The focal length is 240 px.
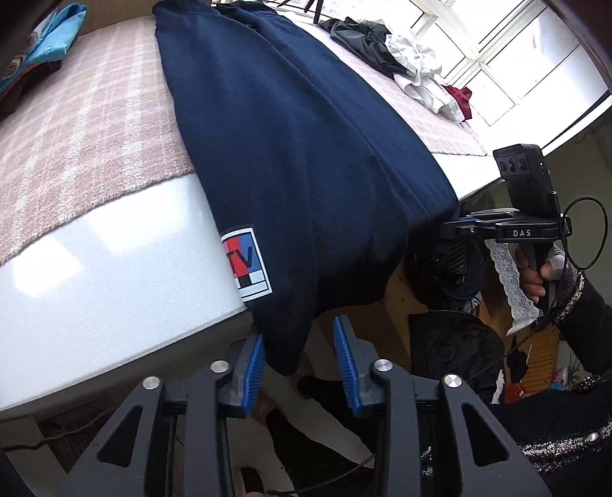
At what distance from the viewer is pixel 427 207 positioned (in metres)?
0.176

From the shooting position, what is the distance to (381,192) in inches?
5.66

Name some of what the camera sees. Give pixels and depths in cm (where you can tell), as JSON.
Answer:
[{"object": "pink checked cloth", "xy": [77, 126]}, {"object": "navy blue garment", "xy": [291, 145], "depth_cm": 12.1}, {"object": "white table", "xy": [95, 267]}]

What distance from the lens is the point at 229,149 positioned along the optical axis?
0.110m

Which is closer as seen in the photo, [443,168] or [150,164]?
[150,164]

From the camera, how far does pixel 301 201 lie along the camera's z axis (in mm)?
116

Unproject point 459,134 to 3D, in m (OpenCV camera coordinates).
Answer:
(0.366, -0.289, 0.396)

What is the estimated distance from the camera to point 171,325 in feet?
0.271

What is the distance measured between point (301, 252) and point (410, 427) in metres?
0.085

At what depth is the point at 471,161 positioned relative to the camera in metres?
0.346

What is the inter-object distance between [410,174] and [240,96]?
0.152 meters

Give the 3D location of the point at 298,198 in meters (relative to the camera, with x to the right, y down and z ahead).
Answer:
(-0.002, -0.030, 0.116)

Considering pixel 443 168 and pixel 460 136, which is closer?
pixel 443 168

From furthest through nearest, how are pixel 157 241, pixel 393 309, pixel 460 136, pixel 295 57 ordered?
pixel 393 309
pixel 460 136
pixel 295 57
pixel 157 241

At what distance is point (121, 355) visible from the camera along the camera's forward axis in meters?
0.069

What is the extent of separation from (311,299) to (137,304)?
0.260 ft

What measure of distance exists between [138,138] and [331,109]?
0.445 feet

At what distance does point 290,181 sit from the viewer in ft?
0.380
